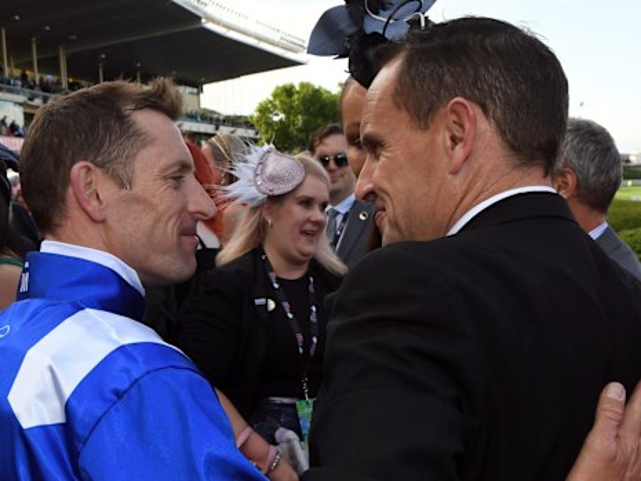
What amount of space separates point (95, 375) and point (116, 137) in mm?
703

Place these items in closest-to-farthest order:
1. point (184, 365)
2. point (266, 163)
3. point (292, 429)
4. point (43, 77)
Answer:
point (184, 365), point (292, 429), point (266, 163), point (43, 77)

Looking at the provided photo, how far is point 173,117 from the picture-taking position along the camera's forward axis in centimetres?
184

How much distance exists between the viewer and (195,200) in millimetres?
1783

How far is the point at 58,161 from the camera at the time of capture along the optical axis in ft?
5.44

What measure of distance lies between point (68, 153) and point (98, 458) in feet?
2.75

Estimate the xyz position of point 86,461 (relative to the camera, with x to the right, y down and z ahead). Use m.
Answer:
(-0.43, 0.41, 1.17)

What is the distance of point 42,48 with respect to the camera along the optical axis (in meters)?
47.4

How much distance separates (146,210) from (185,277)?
0.77ft

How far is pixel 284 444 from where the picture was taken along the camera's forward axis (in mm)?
2733

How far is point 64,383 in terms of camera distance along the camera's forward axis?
47.9 inches

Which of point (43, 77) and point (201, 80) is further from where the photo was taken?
point (201, 80)

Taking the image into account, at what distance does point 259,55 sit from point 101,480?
60.8m

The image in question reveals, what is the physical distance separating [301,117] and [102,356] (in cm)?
6283

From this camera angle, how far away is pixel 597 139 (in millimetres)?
3092

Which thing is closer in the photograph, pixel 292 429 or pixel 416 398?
pixel 416 398

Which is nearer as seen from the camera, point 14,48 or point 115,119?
point 115,119

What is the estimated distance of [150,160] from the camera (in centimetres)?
169

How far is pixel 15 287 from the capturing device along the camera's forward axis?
298 cm

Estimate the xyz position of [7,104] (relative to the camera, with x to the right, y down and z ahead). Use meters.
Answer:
(-17.52, -7.64, 35.29)

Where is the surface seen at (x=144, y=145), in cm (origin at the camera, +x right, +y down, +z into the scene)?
(-47, -26, 169)

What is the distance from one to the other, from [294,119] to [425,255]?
6347cm

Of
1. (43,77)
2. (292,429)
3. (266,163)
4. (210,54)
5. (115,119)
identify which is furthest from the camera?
(210,54)
